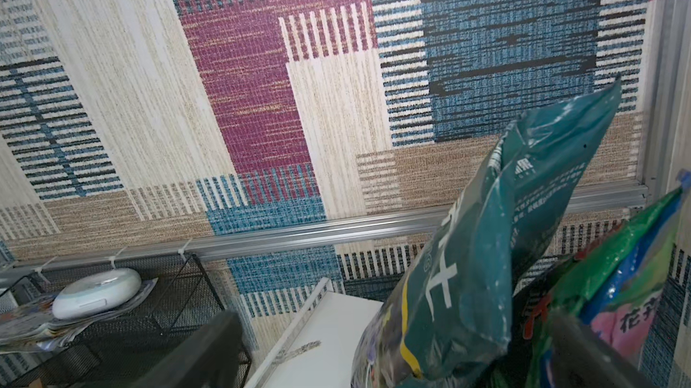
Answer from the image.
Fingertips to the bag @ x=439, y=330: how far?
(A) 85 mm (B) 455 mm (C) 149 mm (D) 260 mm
A

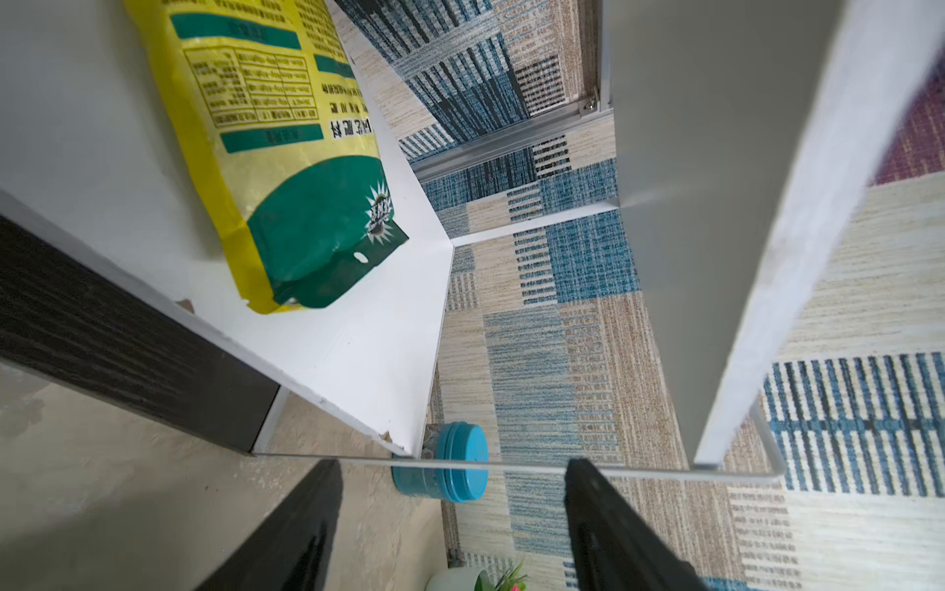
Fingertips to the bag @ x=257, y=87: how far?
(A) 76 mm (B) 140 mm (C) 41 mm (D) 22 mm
B

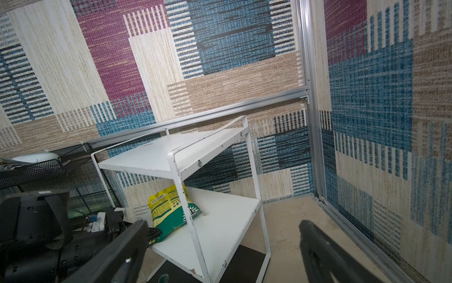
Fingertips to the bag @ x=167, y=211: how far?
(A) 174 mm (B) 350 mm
B

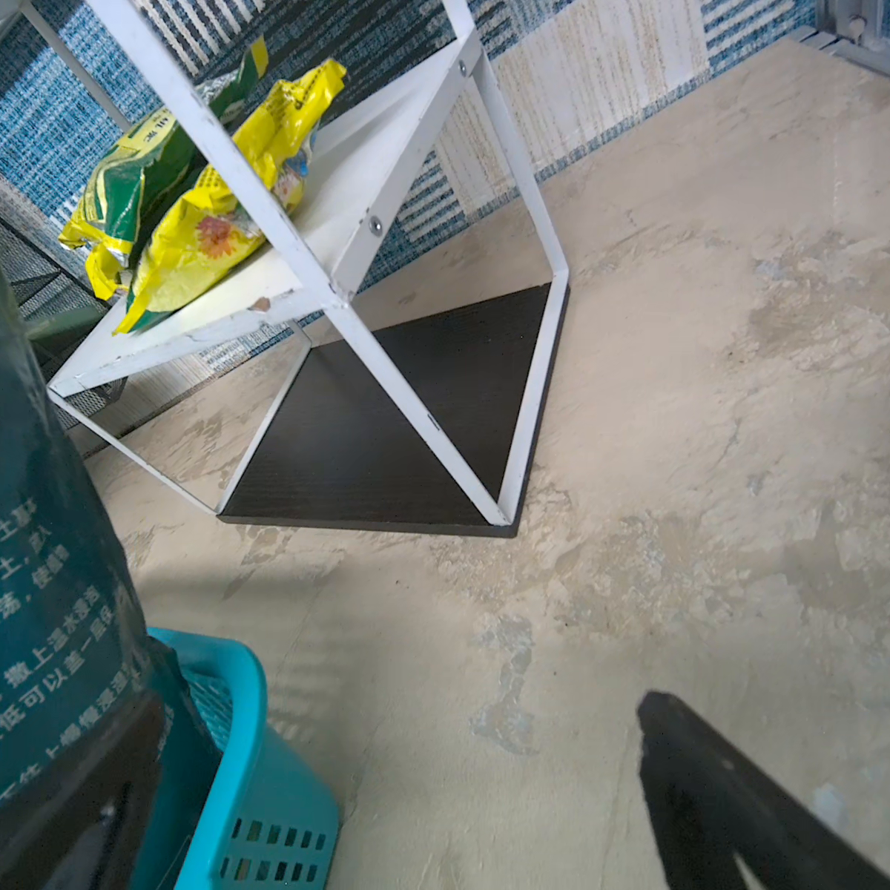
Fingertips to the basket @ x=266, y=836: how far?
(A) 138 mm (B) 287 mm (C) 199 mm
A

